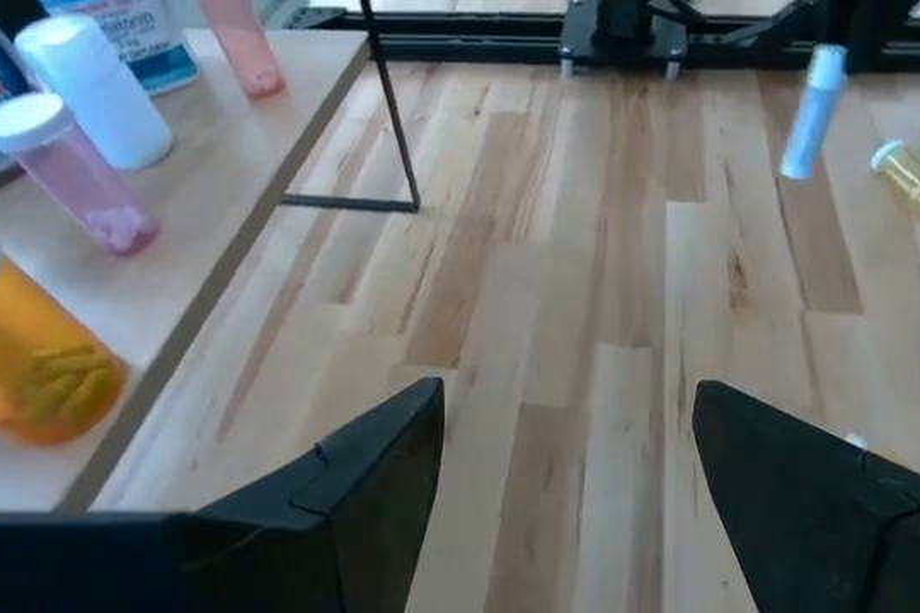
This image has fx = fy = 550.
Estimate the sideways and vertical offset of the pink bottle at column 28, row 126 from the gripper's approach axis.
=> Shift 0.182 meters left and 0.051 meters up.
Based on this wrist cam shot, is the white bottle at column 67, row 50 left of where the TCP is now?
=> yes
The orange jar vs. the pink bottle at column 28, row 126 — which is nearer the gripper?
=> Go with the orange jar.
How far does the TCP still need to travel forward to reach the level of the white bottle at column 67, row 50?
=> 0.157 meters ahead.
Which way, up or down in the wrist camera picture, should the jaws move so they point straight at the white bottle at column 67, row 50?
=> Should be up.
